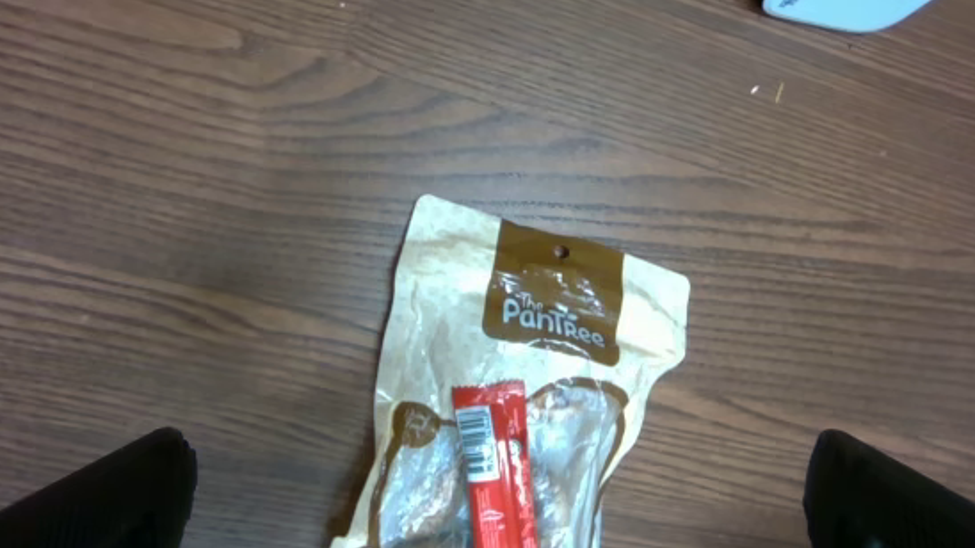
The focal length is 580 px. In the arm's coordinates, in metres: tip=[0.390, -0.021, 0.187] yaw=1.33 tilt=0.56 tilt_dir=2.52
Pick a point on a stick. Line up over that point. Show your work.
Stick: pixel (495, 488)
Spot straight below the gripper: (403, 353)
Error right in the picture ~ 0.041 m
Error up in the picture ~ -0.059 m
Picture right, in the arm's axes = (cos(yaw), sin(yaw)) = (cos(1.33), sin(1.33)) = (0.238, 0.971)
Picture up, in the arm's axes = (-sin(yaw), cos(yaw)) = (-0.971, 0.238)
Move = error right * picture right + error up * picture up = 0.041 * (0.238, 0.971) + (-0.059) * (-0.971, 0.238) = (0.067, 0.026) m
Goal = tip + move = (0.390, -0.021) + (0.067, 0.026) = (0.457, 0.005) m
Length of the move = sqrt(0.067**2 + 0.026**2) = 0.072 m
Lined up already (within 0.02 m)? 0.072 >= 0.02, so no
